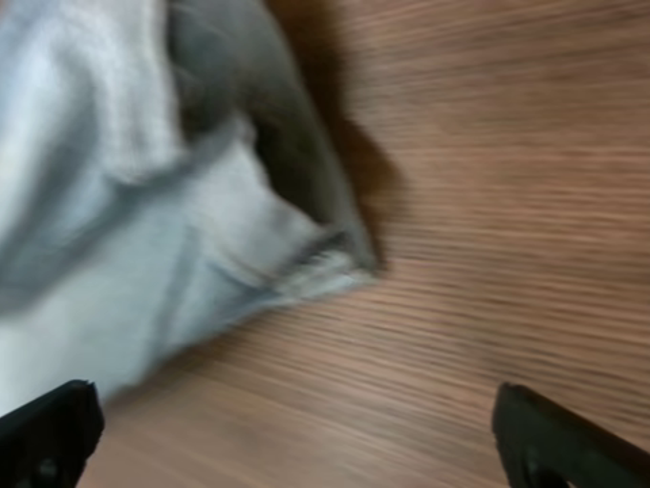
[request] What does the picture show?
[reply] A blurry close-up of crumpled pale blue-grey fabric, which looks like denim, lying on a brown wood-grain surface between two dark gripper fingers.
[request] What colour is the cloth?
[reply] Pale blue-grey
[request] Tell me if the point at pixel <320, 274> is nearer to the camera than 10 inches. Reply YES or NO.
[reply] YES.
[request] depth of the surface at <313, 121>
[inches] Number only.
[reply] 5.9
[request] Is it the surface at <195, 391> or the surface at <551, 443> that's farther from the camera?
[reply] surface at <195, 391>
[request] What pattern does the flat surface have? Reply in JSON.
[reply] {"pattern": "wood grain"}
